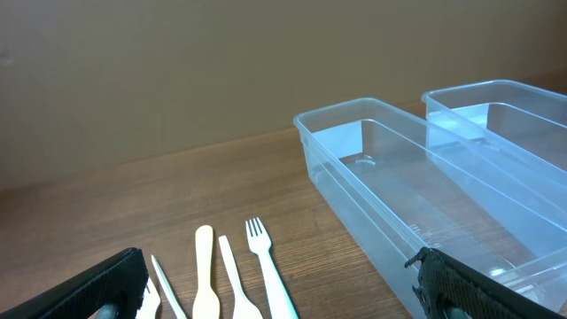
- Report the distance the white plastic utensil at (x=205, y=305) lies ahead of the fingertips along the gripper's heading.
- 0.121 metres
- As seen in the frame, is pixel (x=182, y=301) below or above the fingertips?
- below
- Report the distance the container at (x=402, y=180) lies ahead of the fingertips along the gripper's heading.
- 0.287 metres
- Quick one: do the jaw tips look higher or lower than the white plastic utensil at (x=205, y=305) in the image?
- higher
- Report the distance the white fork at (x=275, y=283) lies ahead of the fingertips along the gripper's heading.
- 0.138 metres
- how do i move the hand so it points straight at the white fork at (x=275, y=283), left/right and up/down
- 0.009 metres to the left, then 0.171 metres down
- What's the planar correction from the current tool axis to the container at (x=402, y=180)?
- 0.170 metres to the right, then 0.135 metres down
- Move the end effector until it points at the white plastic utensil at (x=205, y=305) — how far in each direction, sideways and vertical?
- 0.077 metres to the left, then 0.183 metres down
